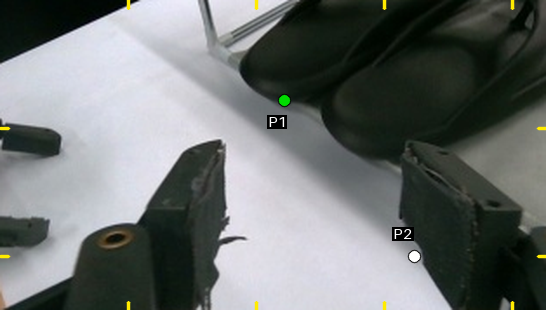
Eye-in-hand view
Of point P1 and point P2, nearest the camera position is point P2.
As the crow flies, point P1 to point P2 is 0.149 metres.
